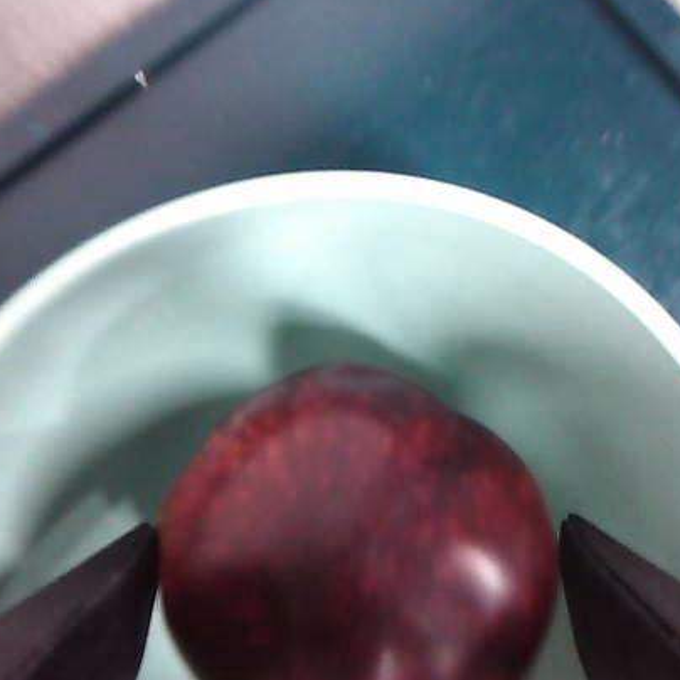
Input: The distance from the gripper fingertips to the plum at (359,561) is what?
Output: 0.029m
